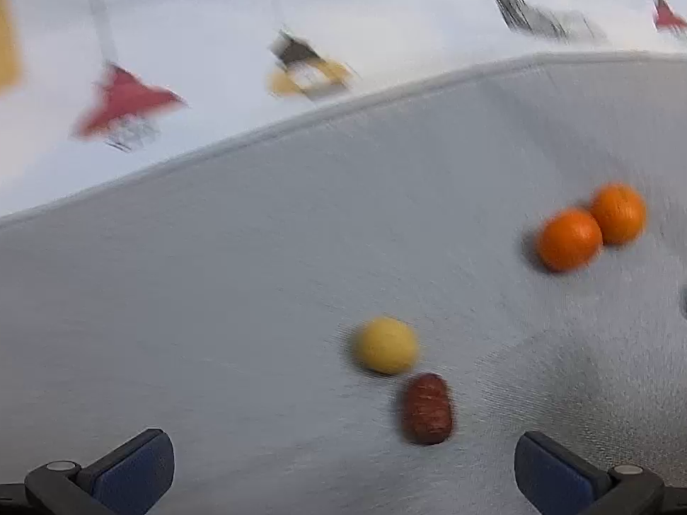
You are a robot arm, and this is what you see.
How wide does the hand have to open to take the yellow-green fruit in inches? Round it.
around 1 in
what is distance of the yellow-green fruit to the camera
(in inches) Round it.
around 9 in
